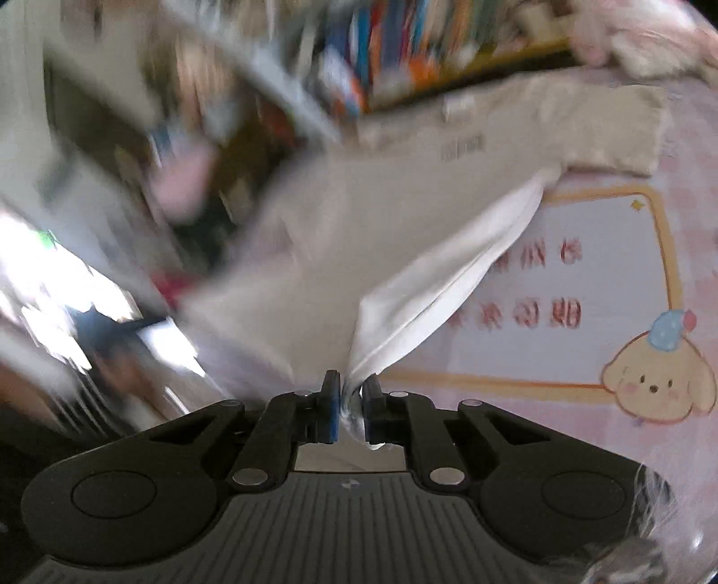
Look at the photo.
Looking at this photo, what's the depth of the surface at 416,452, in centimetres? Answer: 7 centimetres
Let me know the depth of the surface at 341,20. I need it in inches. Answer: 21 inches
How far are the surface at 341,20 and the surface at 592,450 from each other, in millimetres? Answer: 800 millimetres
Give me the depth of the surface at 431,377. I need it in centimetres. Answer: 26 centimetres
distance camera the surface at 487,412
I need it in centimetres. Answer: 8 centimetres
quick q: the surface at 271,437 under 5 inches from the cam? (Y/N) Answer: Y
